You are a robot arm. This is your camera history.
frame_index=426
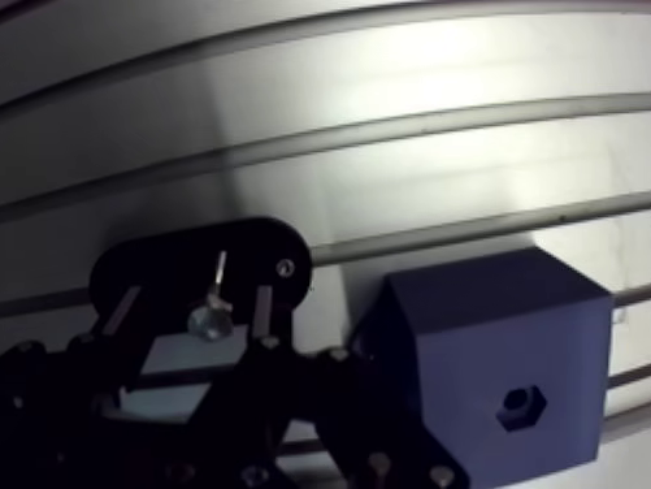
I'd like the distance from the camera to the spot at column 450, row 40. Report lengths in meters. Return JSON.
{"estimate_m": 0.198}
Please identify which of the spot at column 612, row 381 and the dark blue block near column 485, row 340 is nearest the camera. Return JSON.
{"estimate": "dark blue block near column 485, row 340"}
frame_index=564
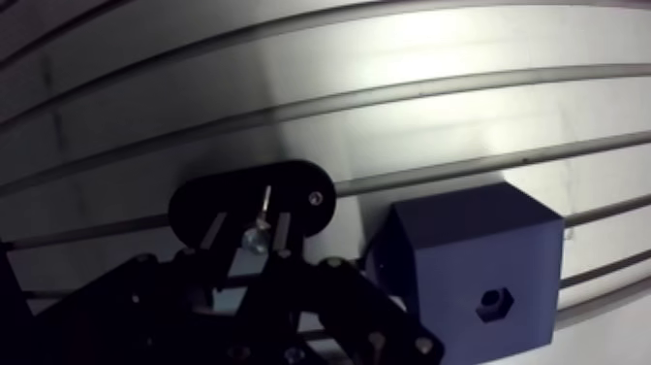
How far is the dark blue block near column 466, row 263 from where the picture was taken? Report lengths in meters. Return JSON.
{"estimate_m": 0.150}
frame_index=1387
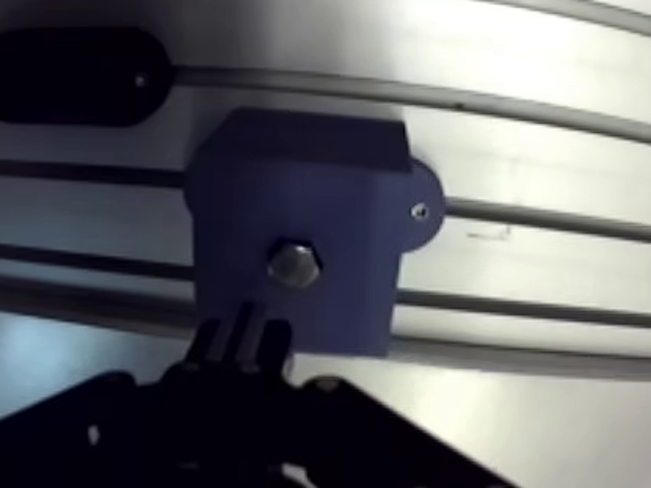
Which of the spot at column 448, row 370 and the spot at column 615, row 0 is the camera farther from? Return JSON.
{"estimate": "spot at column 448, row 370"}
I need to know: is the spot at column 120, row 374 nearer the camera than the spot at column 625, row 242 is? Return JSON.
{"estimate": true}
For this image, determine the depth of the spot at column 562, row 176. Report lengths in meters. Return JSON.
{"estimate_m": 0.258}
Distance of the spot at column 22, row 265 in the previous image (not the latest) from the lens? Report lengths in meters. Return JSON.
{"estimate_m": 0.250}
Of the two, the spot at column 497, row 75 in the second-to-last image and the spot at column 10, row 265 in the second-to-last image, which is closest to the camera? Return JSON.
{"estimate": "spot at column 497, row 75 in the second-to-last image"}
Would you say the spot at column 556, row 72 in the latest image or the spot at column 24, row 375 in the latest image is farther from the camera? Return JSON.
{"estimate": "spot at column 24, row 375 in the latest image"}
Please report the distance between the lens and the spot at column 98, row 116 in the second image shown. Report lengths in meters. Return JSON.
{"estimate_m": 0.211}
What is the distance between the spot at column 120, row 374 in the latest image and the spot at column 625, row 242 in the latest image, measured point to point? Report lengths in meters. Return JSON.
{"estimate_m": 0.240}
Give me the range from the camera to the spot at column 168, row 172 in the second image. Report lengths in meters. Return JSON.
{"estimate_m": 0.219}
